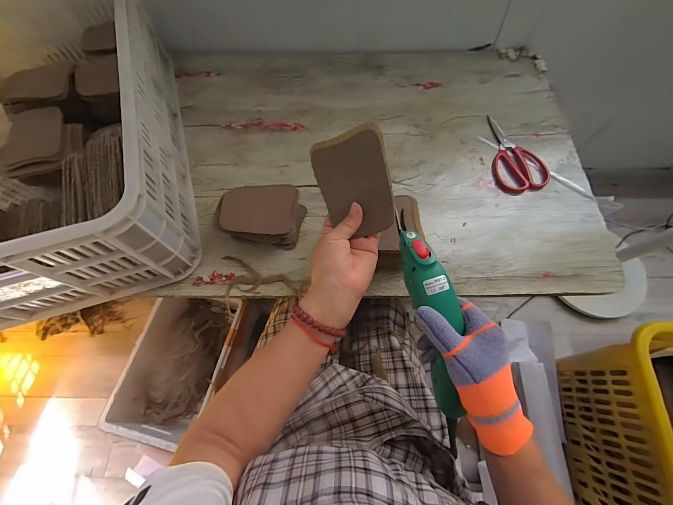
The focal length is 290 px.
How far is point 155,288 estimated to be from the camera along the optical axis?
483 millimetres

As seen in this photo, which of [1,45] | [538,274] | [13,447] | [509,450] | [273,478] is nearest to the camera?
[273,478]

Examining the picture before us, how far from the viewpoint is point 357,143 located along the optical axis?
1.096 feet

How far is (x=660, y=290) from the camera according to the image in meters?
1.034

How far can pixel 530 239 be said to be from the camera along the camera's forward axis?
523mm

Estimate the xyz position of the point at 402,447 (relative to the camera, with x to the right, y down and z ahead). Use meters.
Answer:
(0.076, 0.223, 0.332)

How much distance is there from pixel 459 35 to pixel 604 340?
1105mm

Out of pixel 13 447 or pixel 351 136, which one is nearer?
pixel 351 136

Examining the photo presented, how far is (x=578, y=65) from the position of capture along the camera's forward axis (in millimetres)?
1463

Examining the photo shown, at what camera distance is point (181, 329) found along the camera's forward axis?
2.799 ft

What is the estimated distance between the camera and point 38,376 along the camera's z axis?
1.006 m

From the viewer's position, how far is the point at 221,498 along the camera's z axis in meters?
0.227

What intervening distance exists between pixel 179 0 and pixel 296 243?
60.8 centimetres

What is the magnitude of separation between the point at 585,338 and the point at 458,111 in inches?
36.84

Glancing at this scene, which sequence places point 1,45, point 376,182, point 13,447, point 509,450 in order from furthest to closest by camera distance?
point 13,447 > point 1,45 > point 376,182 > point 509,450

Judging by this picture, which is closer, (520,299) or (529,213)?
(529,213)

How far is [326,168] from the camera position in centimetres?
35.6

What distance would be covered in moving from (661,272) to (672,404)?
0.651 metres

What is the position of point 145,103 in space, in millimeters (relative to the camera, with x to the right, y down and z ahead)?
(-311, -242, 473)

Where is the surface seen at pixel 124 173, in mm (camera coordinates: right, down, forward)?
(-245, -91, 335)

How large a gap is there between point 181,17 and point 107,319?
0.989 m

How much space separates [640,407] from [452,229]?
55.2 centimetres

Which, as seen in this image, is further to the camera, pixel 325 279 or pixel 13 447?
pixel 13 447
